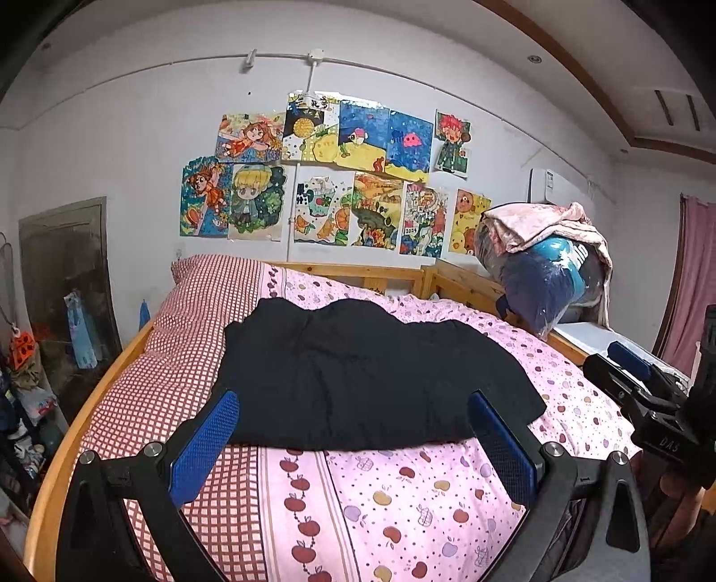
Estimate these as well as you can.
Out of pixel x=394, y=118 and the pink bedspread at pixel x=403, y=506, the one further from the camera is pixel x=394, y=118.
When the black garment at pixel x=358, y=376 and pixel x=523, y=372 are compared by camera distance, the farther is pixel x=523, y=372.
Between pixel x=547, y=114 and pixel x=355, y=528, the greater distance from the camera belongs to pixel x=547, y=114.
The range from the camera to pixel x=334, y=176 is 118.0 centimeters.
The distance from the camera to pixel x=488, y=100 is 116.7 centimeters.
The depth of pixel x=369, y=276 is 134.3 centimeters.
